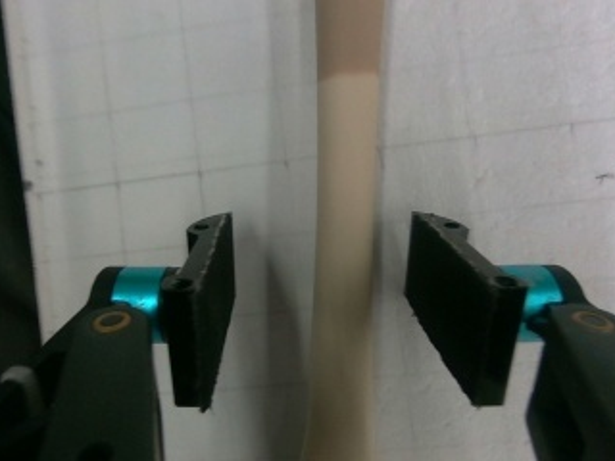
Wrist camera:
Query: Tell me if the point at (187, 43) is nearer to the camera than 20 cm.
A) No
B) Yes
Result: B
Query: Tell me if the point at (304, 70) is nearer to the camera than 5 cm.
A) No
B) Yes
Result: A
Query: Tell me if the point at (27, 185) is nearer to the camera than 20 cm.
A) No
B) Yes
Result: B
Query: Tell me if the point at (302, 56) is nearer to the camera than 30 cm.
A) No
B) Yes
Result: B
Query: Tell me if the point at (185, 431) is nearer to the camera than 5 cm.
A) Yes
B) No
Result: B
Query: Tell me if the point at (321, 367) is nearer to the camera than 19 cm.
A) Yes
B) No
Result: A
